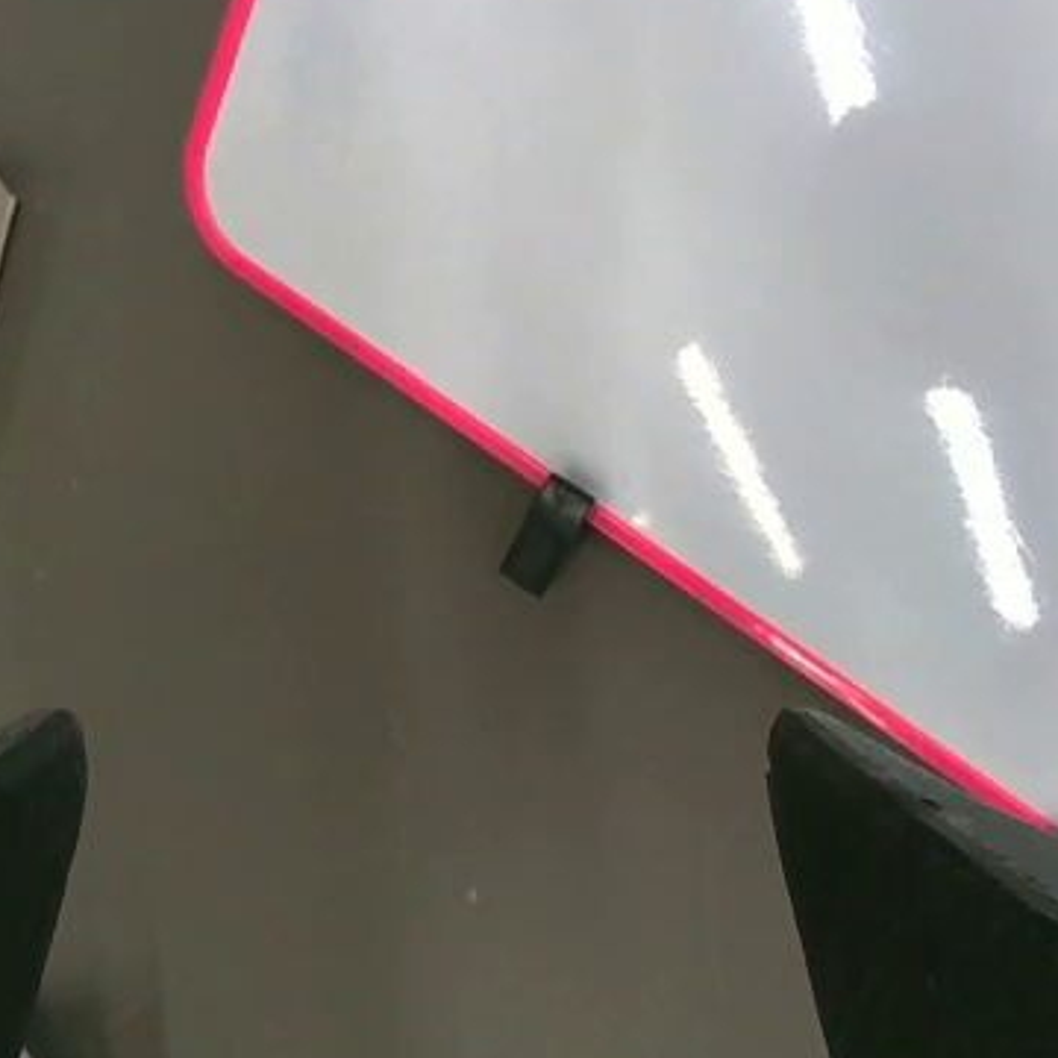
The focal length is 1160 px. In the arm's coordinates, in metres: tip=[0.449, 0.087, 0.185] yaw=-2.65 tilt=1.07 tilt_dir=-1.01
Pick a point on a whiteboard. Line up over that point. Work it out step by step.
Whiteboard: at (836, 248)
Where the gripper would land: (505, 768)
Error right in the image ≈ 0.074 m
Error up in the image ≈ 0.104 m
Image right, in the arm's axes = (cos(yaw), sin(yaw)) = (cos(-2.65), sin(-2.65)) = (-0.882, -0.472)
Image up, in the arm's axes = (-sin(yaw), cos(yaw)) = (0.472, -0.882)
Move = error right × image right + error up × image up = 0.074 × (-0.882, -0.472) + 0.104 × (0.472, -0.882) = (-0.016, -0.127) m
Goal = tip + move = (0.449, 0.087) + (-0.016, -0.127) = (0.433, -0.040) m
Length of the move = √((-0.016)² + (-0.127)²) = 0.128 m
Lined up already (within 0.02 m)? 0.128 ≥ 0.02, so no
